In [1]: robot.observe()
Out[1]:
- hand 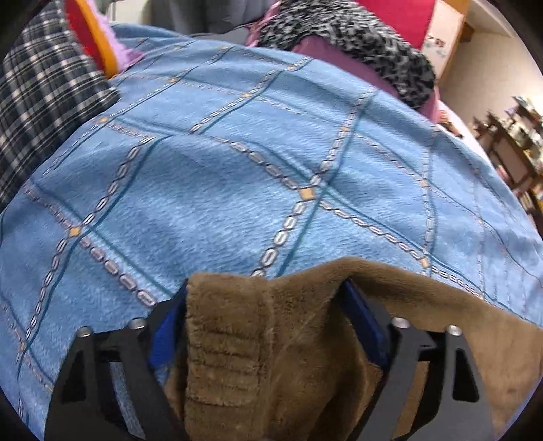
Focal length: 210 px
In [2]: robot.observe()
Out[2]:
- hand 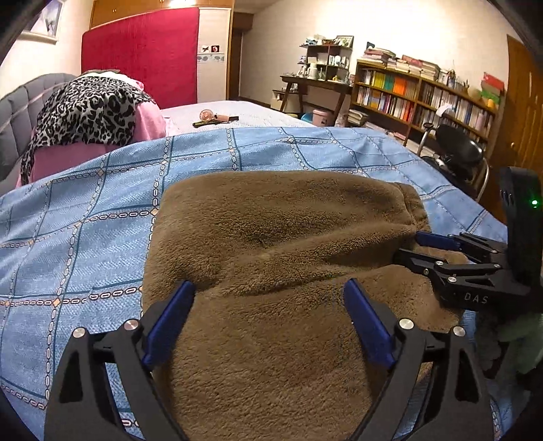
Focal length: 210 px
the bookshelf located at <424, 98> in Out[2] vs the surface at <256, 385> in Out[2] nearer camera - The surface at <256, 385> in Out[2]
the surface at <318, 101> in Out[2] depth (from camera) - 2.709 m
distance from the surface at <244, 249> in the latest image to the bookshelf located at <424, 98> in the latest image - 2.228 m
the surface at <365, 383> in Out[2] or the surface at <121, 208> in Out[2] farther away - The surface at <121, 208> in Out[2]
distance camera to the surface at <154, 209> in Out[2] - 0.260 m
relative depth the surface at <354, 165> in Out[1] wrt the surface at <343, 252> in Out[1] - 0.050 m
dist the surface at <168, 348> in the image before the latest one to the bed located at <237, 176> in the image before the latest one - 0.126 m
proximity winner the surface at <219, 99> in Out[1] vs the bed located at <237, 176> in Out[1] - The bed located at <237, 176> in Out[1]
